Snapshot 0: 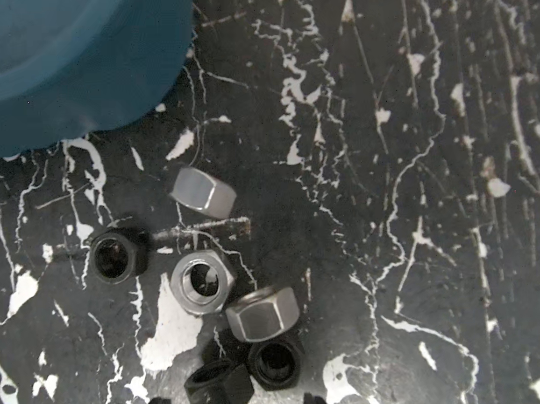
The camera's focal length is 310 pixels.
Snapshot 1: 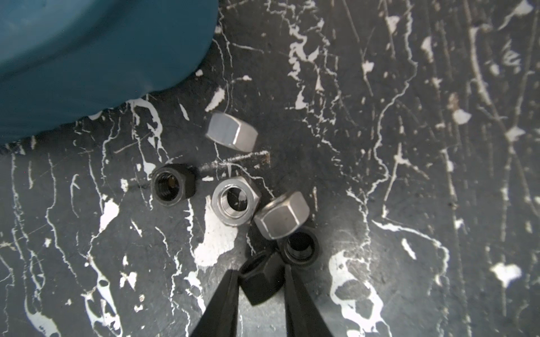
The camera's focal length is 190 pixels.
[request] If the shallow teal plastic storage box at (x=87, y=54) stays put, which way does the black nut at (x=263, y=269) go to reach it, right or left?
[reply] Left.
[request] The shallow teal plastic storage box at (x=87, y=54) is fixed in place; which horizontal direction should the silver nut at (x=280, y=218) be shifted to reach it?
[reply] Left.
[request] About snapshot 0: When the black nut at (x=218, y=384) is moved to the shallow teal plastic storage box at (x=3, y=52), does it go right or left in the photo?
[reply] Left.
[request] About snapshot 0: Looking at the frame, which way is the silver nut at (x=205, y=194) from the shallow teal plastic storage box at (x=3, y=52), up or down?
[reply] Down.
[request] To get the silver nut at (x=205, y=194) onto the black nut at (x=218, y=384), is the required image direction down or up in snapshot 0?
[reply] Down.
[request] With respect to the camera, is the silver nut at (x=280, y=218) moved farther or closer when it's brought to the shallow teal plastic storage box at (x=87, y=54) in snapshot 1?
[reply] Closer.
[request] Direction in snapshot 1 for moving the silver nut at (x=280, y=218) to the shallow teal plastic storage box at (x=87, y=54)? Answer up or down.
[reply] Up.
